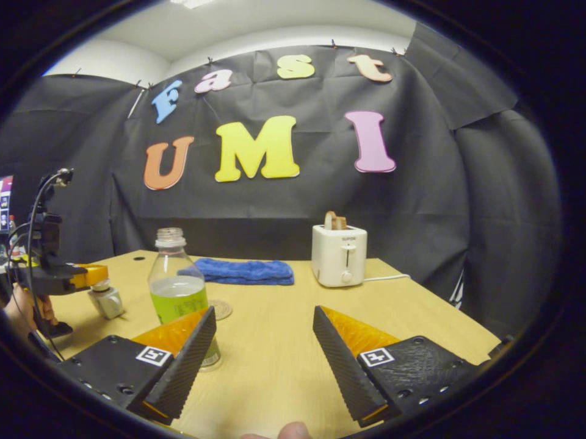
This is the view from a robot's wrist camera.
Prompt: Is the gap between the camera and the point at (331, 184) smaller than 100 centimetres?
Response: yes

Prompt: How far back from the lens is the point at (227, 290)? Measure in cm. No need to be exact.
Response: About 47 centimetres from the camera.

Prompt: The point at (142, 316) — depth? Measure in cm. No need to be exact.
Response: About 26 centimetres.

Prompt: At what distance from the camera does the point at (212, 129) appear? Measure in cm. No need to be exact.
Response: Around 81 centimetres.

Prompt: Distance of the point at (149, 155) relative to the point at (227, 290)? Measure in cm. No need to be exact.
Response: Roughly 101 centimetres in a straight line.

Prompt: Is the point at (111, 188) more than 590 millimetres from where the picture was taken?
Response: yes

